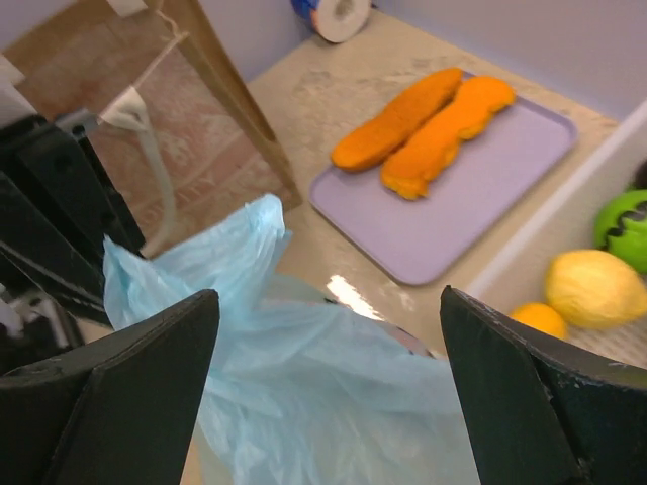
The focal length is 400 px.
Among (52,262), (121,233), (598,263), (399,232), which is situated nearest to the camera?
(52,262)

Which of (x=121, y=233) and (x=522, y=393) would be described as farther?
(x=121, y=233)

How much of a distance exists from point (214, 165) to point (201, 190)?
0.04 meters

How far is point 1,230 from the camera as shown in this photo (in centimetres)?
16.5

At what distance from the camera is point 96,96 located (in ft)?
1.65

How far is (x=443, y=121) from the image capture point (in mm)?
515

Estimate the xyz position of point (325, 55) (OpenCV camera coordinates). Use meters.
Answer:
(-0.011, -0.340, 0.694)

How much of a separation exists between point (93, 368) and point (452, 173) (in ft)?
1.62

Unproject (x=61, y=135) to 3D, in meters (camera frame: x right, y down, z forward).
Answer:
(-0.122, -0.051, 0.177)

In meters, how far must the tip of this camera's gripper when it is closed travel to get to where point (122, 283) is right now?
0.10

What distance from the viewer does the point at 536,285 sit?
386 millimetres

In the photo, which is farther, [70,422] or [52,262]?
[52,262]

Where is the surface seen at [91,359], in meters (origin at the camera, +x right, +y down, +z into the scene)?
(-0.049, 0.023, 0.080)

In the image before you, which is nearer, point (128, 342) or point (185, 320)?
point (128, 342)

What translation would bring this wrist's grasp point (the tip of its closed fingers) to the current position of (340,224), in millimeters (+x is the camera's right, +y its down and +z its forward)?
(13, -49, 365)

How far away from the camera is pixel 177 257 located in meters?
0.19

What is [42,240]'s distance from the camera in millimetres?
178

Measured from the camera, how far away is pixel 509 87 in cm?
52.4

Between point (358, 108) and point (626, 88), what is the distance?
0.34m

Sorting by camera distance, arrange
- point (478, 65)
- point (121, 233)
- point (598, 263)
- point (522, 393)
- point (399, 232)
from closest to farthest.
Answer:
point (522, 393) → point (121, 233) → point (598, 263) → point (399, 232) → point (478, 65)

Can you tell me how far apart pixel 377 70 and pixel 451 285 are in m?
0.39

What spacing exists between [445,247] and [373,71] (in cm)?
34.3

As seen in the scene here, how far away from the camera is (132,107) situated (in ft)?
1.05

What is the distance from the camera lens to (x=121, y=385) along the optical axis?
0.08 meters

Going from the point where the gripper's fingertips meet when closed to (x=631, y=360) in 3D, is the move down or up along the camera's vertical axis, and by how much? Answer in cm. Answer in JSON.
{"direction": "down", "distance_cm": 8.6}

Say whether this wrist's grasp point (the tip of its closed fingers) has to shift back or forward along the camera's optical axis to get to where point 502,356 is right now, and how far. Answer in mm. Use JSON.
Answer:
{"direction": "back", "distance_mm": 54}

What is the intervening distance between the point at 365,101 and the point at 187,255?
498 mm
